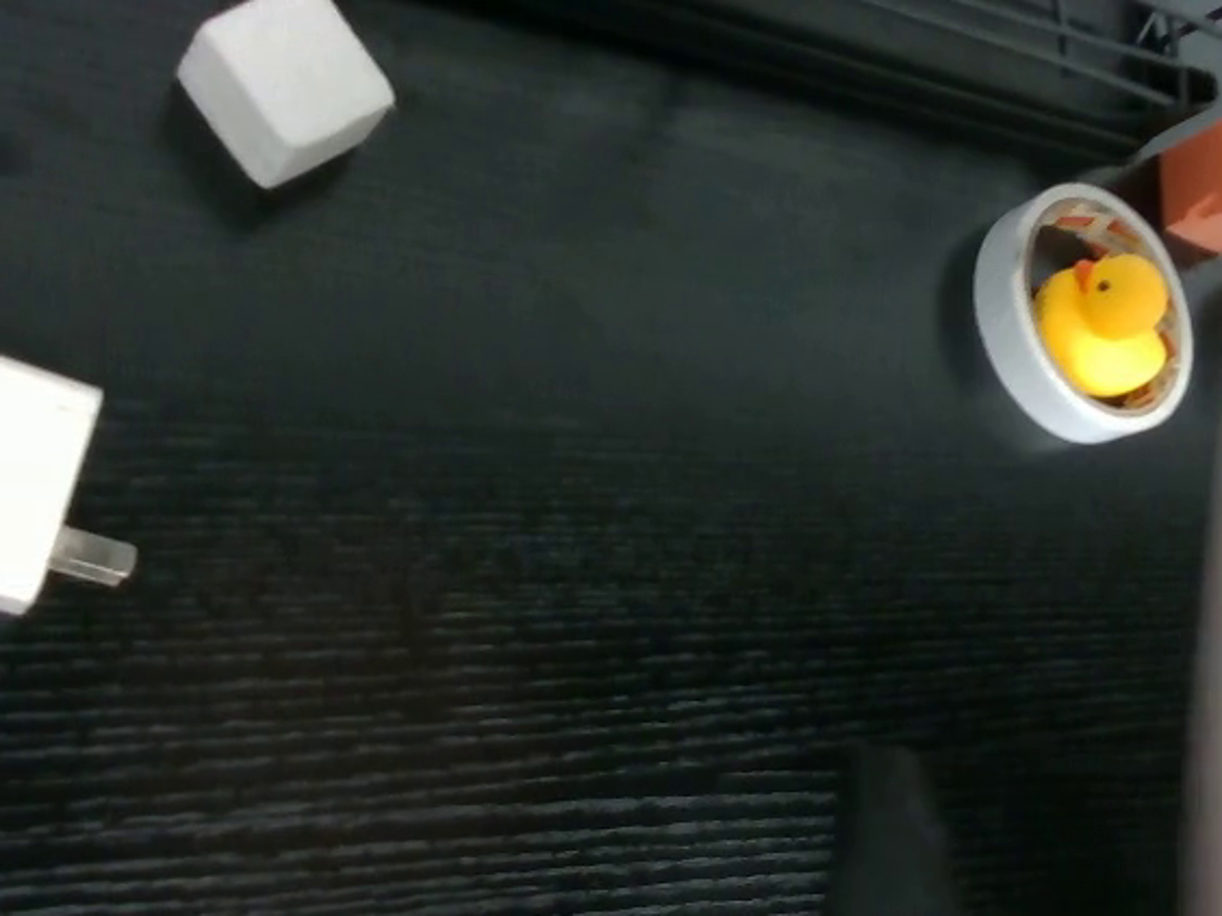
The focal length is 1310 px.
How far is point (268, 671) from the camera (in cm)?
30.9
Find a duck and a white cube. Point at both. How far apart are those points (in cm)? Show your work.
Duck: at (1103, 324), depth ≈ 46.3 cm
White cube: at (285, 79), depth ≈ 31.9 cm
Difference across the image ≈ 24.6 cm
Depth difference = 46.3 - 31.9 = 14.4 cm
Distance = √(difference across the image² + depth difference²) = √(24.6² + 14.4²) = 28.5 cm
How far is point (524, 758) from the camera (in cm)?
33.6
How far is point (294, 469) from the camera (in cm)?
32.4
